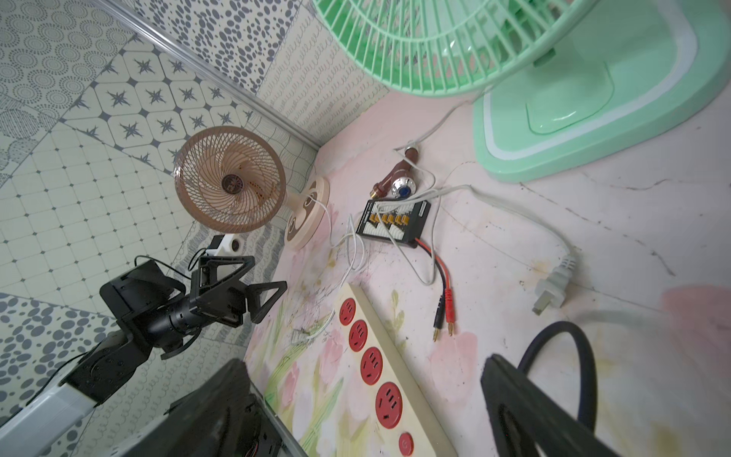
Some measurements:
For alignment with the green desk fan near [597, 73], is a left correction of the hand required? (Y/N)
N
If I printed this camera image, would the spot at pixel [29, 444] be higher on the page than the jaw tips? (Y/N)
N.
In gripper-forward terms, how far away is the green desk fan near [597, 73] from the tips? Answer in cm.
About 20.4 centimeters along the axis.
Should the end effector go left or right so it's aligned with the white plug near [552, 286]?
From what I can see, right.
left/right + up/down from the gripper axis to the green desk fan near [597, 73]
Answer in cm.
Move 21.3 centimeters to the right and 9.8 centimeters up.
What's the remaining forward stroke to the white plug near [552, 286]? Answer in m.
About 0.093 meters.
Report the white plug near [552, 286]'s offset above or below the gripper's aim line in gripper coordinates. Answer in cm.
The up/down move of the end effector in its own frame that lines it up with the white plug near [552, 286] is 3.9 centimeters down.
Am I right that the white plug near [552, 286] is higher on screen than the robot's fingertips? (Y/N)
Y.
